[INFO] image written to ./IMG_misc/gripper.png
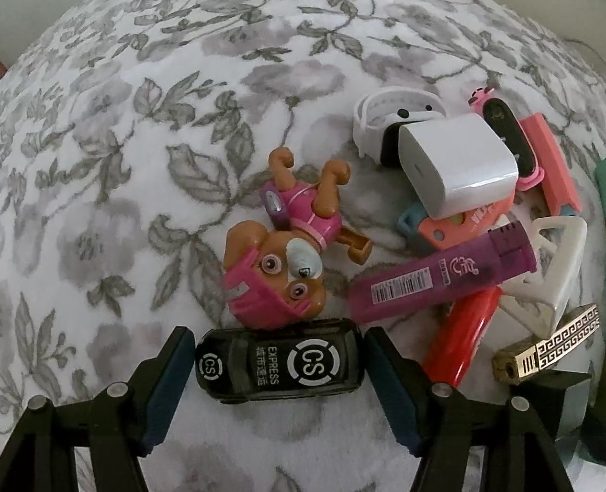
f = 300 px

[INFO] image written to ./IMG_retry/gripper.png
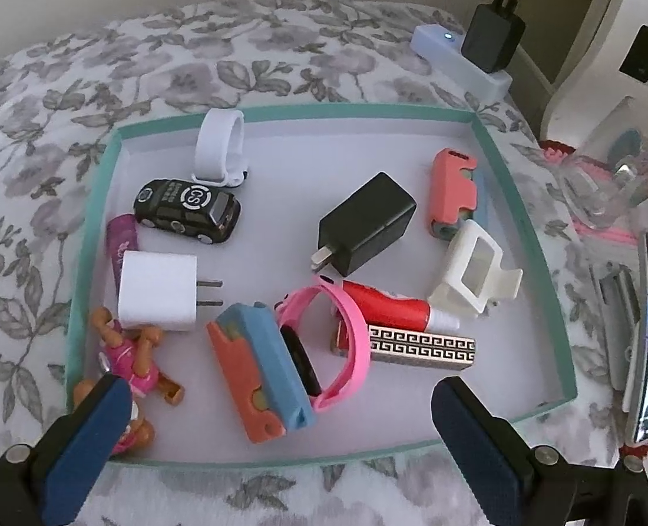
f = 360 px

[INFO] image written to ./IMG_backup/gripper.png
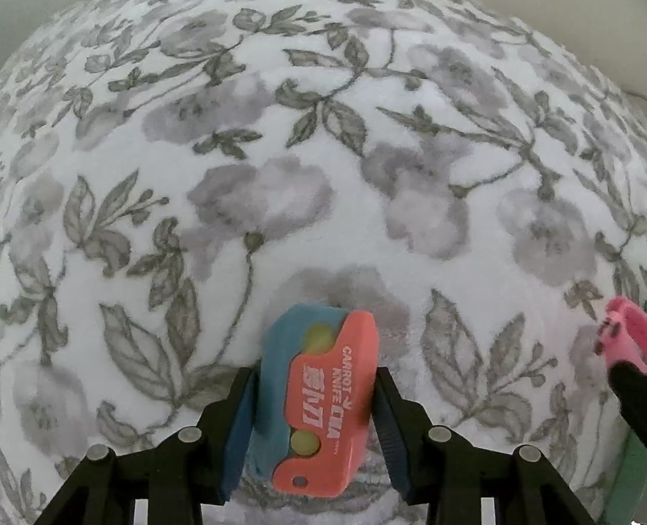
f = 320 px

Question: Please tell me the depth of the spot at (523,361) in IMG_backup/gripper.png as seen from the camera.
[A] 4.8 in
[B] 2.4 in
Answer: A

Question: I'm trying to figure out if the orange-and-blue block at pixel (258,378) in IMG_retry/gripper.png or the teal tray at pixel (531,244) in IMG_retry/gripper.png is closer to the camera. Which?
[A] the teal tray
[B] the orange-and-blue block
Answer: B

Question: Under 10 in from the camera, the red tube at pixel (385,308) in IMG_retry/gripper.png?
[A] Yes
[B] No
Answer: A

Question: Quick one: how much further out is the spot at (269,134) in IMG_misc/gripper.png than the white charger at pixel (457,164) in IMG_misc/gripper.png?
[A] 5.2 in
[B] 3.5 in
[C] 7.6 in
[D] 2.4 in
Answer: D

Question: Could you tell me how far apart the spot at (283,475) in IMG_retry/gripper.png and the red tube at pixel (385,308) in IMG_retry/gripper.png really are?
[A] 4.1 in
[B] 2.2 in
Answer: A

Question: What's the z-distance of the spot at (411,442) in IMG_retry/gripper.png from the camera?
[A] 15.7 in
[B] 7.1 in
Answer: B

